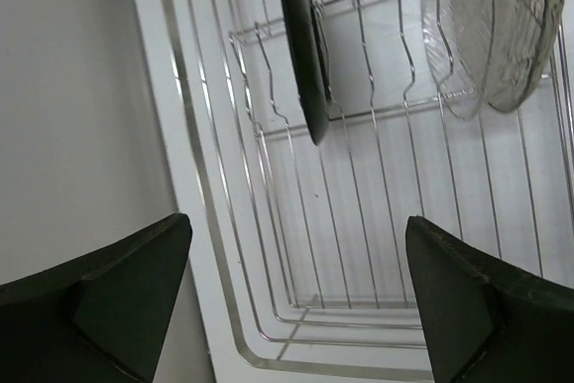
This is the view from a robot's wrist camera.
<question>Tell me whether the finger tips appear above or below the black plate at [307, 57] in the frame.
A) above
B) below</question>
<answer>B) below</answer>
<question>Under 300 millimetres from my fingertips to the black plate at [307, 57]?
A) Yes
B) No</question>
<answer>A) Yes</answer>
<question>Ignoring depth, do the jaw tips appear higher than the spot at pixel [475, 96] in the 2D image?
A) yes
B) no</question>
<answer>B) no</answer>
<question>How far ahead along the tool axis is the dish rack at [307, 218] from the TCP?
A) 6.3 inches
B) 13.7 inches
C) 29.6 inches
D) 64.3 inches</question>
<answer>A) 6.3 inches</answer>
